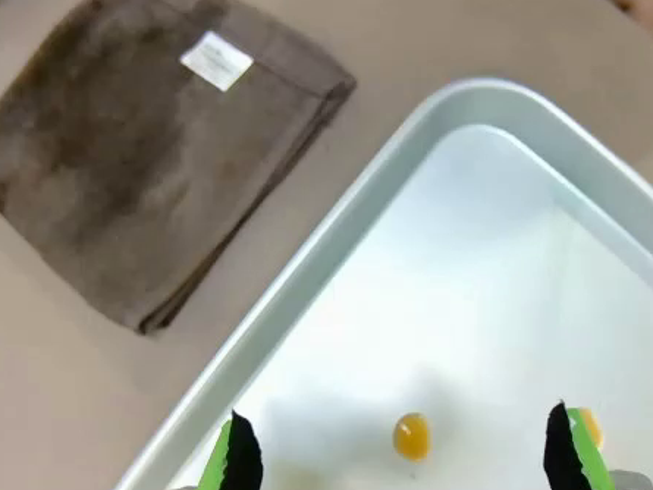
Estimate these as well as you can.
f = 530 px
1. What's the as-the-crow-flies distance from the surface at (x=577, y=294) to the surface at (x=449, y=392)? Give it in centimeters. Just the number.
8.5
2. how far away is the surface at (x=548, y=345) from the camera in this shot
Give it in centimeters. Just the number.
24.9
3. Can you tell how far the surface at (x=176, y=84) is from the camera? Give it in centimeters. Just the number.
26.2
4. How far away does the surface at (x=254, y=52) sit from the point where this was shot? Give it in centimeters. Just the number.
26.6
